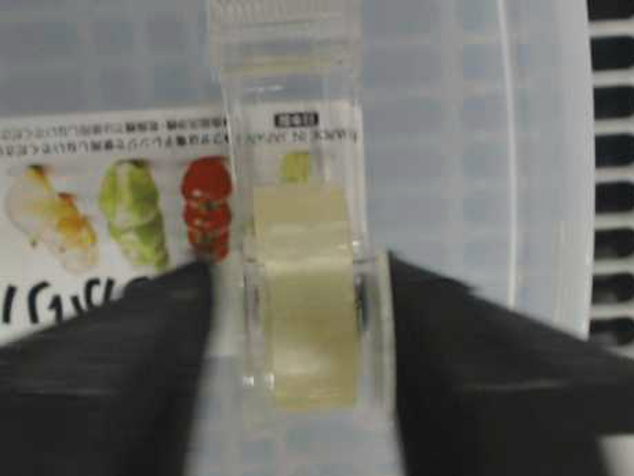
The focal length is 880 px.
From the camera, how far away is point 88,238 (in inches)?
7.22

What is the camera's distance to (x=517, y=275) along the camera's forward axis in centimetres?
19.3

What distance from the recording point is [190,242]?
184mm

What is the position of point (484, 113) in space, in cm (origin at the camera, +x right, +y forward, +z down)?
(3.6, 18.7, -2.6)

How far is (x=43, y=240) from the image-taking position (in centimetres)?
18.4

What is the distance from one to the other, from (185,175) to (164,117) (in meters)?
0.013

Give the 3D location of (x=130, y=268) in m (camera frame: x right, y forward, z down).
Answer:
(-0.039, 0.184, 0.006)

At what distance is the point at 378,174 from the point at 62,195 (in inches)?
2.62

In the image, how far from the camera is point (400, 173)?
0.620ft

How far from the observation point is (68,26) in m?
0.179

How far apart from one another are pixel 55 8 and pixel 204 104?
0.036m

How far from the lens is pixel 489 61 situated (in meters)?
0.184

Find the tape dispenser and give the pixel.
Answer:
(301,258)

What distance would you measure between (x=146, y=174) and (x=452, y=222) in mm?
66

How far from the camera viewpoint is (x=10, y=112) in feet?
0.594
